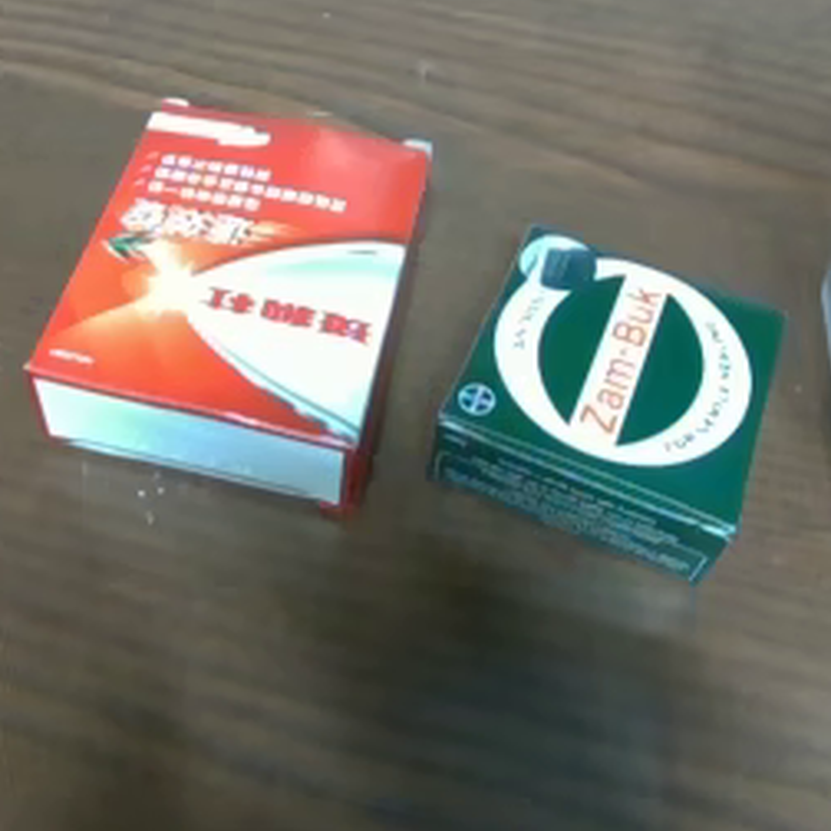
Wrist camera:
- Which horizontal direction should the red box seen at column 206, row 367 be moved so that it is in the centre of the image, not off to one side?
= right
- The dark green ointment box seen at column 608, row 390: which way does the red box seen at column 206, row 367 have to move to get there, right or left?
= right
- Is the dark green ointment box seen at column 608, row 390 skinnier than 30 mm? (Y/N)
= N
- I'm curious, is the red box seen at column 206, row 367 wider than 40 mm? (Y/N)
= Y
